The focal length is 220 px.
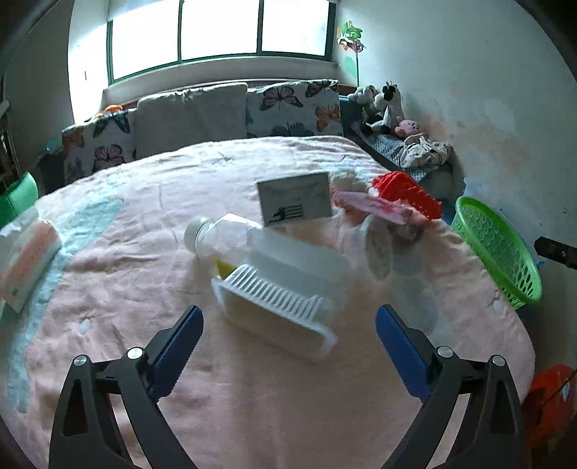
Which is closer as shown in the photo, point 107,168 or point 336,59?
point 107,168

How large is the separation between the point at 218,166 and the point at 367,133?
1132mm

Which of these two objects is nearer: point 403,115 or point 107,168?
point 107,168

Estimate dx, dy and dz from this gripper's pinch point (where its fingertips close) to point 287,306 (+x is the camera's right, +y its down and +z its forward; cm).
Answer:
(0.0, 0.2, 0.0)

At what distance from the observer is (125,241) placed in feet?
0.768

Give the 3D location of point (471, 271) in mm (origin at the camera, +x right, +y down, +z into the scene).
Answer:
(246, 35, 221)

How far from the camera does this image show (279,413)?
0.122 metres

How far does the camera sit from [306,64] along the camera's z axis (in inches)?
57.04

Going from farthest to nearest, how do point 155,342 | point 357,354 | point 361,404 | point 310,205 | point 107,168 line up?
point 107,168
point 310,205
point 357,354
point 361,404
point 155,342

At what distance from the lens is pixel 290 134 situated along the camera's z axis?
3.423 feet

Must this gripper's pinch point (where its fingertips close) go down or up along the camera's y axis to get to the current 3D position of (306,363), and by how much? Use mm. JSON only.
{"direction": "down", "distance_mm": 55}

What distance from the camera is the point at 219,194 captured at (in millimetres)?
312

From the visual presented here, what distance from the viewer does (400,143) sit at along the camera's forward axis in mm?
983

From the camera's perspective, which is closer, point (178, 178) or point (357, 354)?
point (357, 354)

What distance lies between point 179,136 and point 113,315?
3.273 feet

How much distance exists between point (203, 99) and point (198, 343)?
3.600 feet

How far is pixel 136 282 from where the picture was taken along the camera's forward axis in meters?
0.192

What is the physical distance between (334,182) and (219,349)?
0.230 metres

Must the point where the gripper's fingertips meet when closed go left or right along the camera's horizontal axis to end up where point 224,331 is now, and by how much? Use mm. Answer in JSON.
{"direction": "left", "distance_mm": 51}

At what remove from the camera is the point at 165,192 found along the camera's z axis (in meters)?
0.314

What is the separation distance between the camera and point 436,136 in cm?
91.5

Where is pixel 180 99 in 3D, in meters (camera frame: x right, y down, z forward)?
(-0.524, -0.712, 0.818)

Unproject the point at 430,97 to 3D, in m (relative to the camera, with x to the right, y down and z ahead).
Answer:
(0.802, -0.826, 0.840)

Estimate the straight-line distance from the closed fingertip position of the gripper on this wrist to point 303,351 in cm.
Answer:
4.9

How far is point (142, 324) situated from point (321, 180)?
0.680ft

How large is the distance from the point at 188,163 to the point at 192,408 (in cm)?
41.3

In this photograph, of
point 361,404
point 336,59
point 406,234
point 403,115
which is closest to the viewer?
point 361,404
